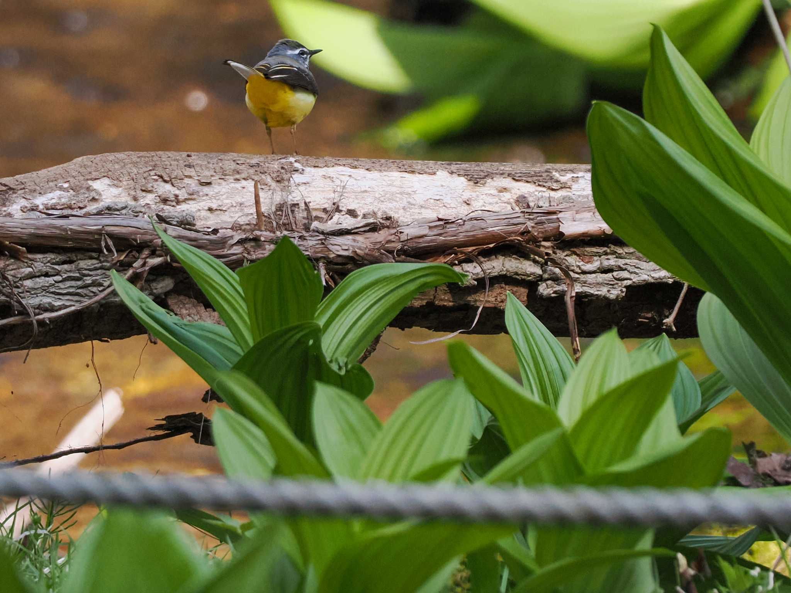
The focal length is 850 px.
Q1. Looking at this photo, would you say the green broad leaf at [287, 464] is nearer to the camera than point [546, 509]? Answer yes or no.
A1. No

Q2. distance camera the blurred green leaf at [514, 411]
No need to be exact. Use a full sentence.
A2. In this image, the depth of the blurred green leaf at [514, 411] is roughly 0.72 metres.

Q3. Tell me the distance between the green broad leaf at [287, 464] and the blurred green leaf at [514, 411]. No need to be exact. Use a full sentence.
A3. distance from the green broad leaf at [287, 464] to the blurred green leaf at [514, 411] is roughly 0.20 metres

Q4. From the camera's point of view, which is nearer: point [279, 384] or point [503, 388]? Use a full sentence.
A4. Between point [279, 384] and point [503, 388], the one more in the foreground is point [503, 388].

